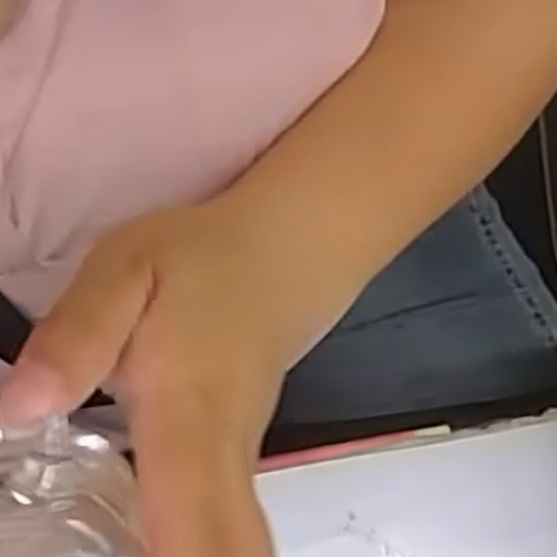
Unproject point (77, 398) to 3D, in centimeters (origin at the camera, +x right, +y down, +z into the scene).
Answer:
(-4.7, 2.8, 21.6)

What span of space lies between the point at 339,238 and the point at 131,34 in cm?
9.0

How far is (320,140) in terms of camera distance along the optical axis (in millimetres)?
315

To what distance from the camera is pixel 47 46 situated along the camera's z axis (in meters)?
0.257

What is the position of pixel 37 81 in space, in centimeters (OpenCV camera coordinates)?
(-6.8, -5.5, 26.3)

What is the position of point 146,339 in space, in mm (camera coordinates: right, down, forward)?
(-33, 15, 231)

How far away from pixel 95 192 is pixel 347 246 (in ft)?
0.269

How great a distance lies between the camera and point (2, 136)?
0.272 metres

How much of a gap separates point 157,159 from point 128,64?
3.6 cm

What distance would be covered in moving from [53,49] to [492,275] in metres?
0.312

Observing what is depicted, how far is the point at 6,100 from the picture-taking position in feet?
0.870

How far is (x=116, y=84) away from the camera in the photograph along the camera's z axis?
27.2 cm

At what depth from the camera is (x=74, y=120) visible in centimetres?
27.5

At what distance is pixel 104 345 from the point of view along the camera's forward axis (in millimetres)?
224

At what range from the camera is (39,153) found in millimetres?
280

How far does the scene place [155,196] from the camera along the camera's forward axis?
1.013 feet
